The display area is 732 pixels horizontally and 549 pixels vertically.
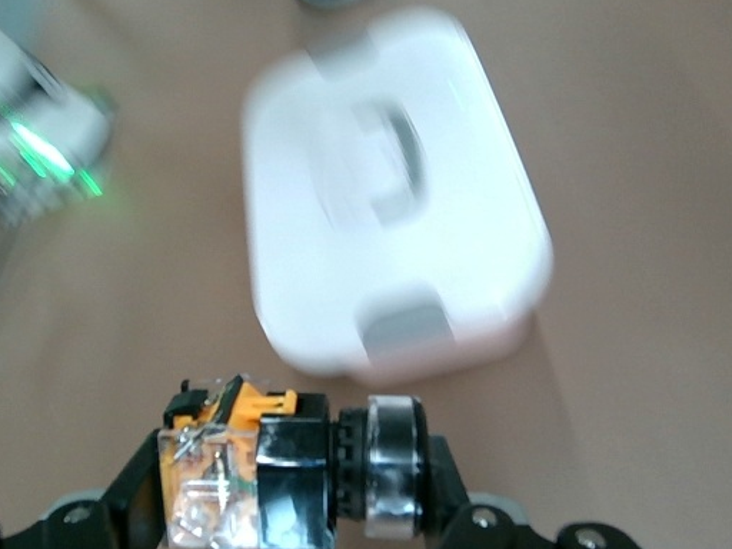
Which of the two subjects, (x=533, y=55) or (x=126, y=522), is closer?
(x=126, y=522)

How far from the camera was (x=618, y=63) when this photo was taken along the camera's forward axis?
0.628 metres

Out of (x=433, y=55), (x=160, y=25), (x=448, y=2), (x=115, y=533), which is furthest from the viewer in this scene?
(x=160, y=25)

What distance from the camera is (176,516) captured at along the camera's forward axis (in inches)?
5.17

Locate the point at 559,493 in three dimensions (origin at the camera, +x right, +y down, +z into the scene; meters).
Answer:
(0.165, 0.187, 0.484)

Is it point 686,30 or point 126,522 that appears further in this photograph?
point 686,30

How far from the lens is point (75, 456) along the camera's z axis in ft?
2.080

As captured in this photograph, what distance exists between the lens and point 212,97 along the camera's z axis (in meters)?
0.799

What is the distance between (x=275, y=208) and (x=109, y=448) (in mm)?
369

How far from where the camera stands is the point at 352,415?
0.469 ft

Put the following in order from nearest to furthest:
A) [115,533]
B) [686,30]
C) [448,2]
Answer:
1. [115,533]
2. [686,30]
3. [448,2]

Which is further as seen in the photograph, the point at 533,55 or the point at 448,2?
the point at 448,2

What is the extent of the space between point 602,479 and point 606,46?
47.2 cm

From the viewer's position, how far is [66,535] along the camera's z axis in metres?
0.106

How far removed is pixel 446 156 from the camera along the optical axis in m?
0.440

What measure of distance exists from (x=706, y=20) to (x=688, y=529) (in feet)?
1.720

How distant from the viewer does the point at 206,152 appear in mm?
754

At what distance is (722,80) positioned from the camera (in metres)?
0.585

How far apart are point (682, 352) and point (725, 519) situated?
0.439 feet

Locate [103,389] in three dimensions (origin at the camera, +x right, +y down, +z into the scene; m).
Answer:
(-0.318, 0.139, 0.656)

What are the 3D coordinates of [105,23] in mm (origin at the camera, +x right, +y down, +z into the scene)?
(-495, -476, 1004)

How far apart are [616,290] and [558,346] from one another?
0.078 metres

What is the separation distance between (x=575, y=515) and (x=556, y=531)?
20 mm
